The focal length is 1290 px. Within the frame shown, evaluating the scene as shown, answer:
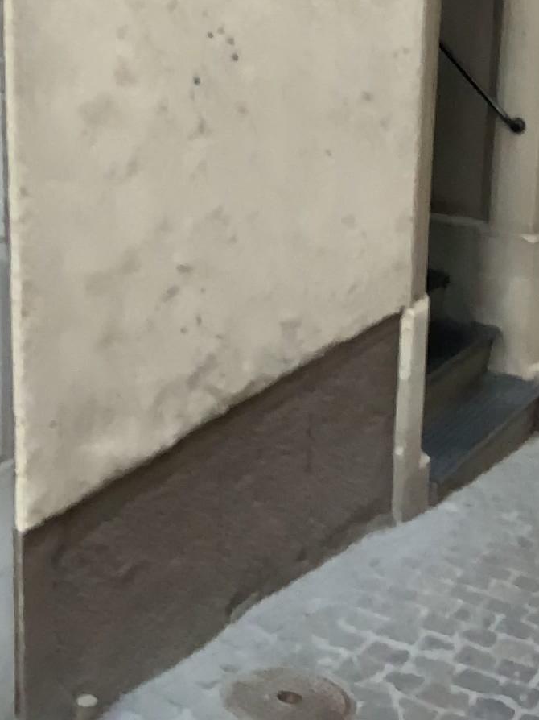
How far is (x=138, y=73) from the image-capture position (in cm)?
245

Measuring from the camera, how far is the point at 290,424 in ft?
10.9

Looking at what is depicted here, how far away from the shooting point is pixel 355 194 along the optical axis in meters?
3.40

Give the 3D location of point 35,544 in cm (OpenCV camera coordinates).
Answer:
(-43, 34, 252)

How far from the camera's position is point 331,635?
3.08m

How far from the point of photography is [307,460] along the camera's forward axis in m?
3.46

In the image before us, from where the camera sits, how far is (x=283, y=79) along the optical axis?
9.65 feet

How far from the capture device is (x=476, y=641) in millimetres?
3128

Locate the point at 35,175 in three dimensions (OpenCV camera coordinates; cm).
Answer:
(-41, -32, 228)

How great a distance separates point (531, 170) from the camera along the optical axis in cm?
487

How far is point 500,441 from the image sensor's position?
458 cm

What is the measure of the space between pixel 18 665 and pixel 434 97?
2.97m

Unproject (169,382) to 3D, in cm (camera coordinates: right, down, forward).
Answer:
(-21, 4, 277)
